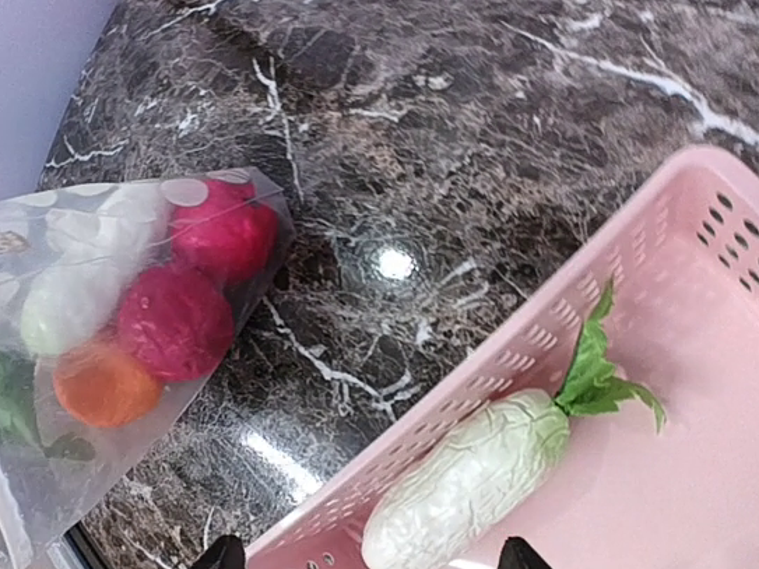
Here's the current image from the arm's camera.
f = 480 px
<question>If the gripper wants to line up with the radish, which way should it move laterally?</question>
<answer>right</answer>
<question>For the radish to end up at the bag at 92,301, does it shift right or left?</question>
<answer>left</answer>
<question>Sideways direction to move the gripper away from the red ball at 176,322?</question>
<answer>right</answer>
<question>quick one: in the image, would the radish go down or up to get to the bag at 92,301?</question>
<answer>up</answer>
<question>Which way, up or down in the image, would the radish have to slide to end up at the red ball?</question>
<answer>up</answer>
